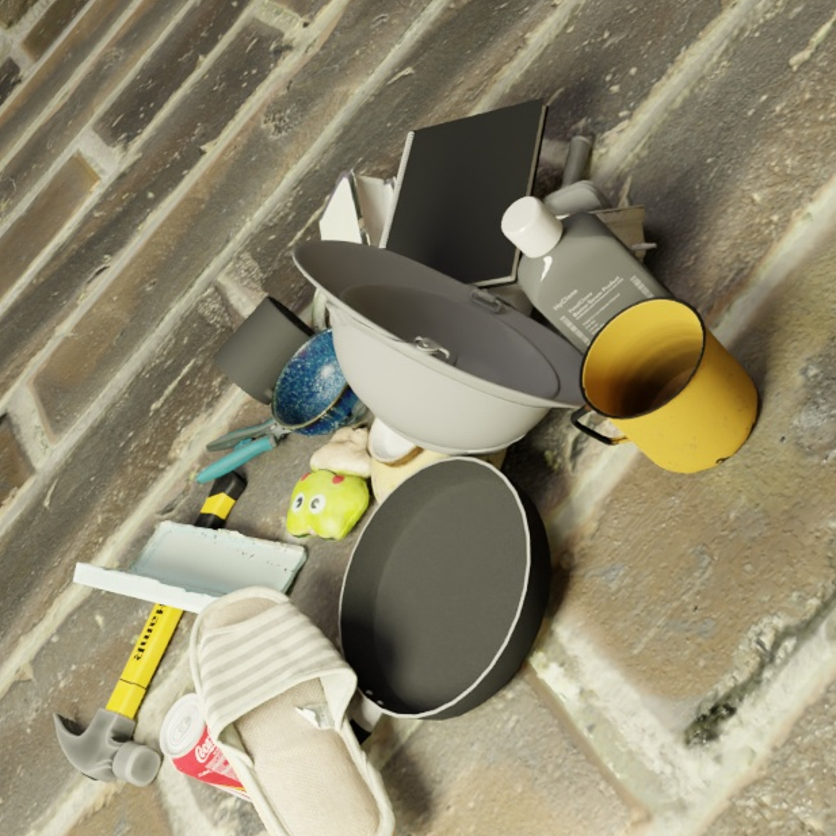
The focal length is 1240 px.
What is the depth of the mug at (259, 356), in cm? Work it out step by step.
Endpoints: (294, 312), (237, 386)
Physical size ≈ 9.7 cm
Apparent size = √((294 - 237)² + (386 - 312)²) = 93 px
Distance from the camera = focal length · physical size / apparent size = 1240 · 9.7 / 93 = 129.3 cm
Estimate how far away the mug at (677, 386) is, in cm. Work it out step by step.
Endpoints: (587, 347), (757, 420)
Physical size ≈ 13.5 cm
Apparent size = √((757 - 587)² + (420 - 347)²) = 185 px
Distance from the camera = focal length · physical size / apparent size = 1240 · 13.5 / 185 = 90.5 cm
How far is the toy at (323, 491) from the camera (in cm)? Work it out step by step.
Endpoints: (364, 428), (299, 538)
Physical size ≈ 11.8 cm
Apparent size = √((364 - 299)² + (538 - 428)²) = 128 px
Distance from the camera = focal length · physical size / apparent size = 1240 · 11.8 / 128 = 114.3 cm
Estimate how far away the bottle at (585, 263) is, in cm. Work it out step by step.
Endpoints: (514, 201), (613, 317)
Physical size ≈ 11.9 cm
Apparent size = √((613 - 514)² + (317 - 201)²) = 153 px
Distance from the camera = focal length · physical size / apparent size = 1240 · 11.9 / 153 = 96.4 cm
